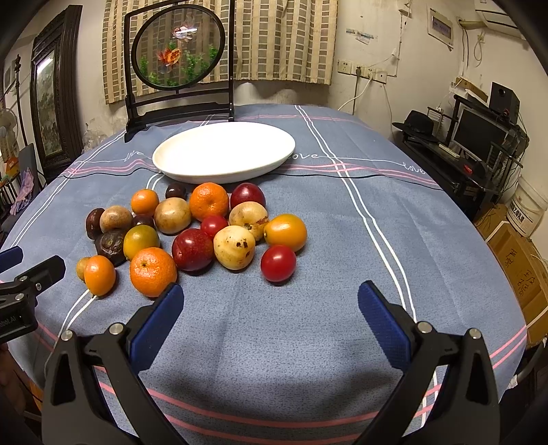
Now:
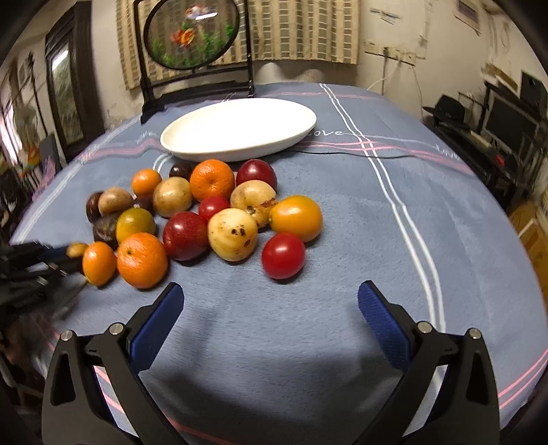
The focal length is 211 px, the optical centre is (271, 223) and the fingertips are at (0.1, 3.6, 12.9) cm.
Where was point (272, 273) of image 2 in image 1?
[270, 277]
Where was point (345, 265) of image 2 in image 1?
[327, 269]
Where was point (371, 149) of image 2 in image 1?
[343, 170]
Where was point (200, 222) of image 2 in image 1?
[207, 237]
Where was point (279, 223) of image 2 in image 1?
[273, 237]
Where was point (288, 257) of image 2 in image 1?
[283, 264]
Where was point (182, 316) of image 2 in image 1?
[196, 318]
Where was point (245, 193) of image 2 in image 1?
[242, 213]
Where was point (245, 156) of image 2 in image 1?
[234, 179]
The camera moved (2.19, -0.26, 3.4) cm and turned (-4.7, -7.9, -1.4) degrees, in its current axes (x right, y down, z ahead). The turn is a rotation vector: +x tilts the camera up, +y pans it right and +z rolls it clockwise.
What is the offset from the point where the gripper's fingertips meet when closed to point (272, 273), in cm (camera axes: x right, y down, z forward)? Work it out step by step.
In image 1: (270, 277)
Lens distortion: small
Corrected for the turn = (270, 277) rotated by (4.7, 7.9, 1.4) degrees = (298, 260)
Disparity in x = 298 − 272 = 26 px
Pixels from centre = 298 − 271 = 27 px
Depth = (focal length × move right − pixels from centre × move ahead) / disparity = (211 × 2.19 − 27 × 3.4) / 26 = (462.09 − 91.8) / 26 = 370.29 / 26 = 14.2 cm
Right of the camera = (x − centre x) × depth / focal length = (272 − 271) × 14.2 / 211 = 0.1 cm
Down from the camera = (y − centre y) × depth / focal length = (273 − 223) × 14.2 / 211 = 3.4 cm
From the fingertips = (right, down, depth) − fingertips = (0.1, 3.4, 14.2) − (0.1, 3.6, 12.9) = (0.0, -0.2, 1.3) cm
Between the fingers? maybe
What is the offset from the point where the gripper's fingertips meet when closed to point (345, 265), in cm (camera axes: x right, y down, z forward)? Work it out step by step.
In image 1: (327, 269)
Lens distortion: small
Corrected for the turn = (327, 269) rotated by (4.7, 7.9, 1.4) degrees = (357, 255)
Disparity in x = 357 − 345 = 12 px
Pixels from centre = 357 − 271 = 86 px
Depth = (focal length × move right − pixels from centre × move ahead) / disparity = (211 × 2.19 − 86 × 3.4) / 12 = (462.09 − 292.4) / 12 = 169.69 / 12 = 14.1 cm
Right of the camera ≈ 5.3 cm
Down from the camera ≈ 3.0 cm
From the fingertips = (right, down, depth) − fingertips = (5.3, 3.0, 14.1) − (0.1, 3.6, 12.9) = (5.2, -0.6, 1.2) cm
Between the fingers? no
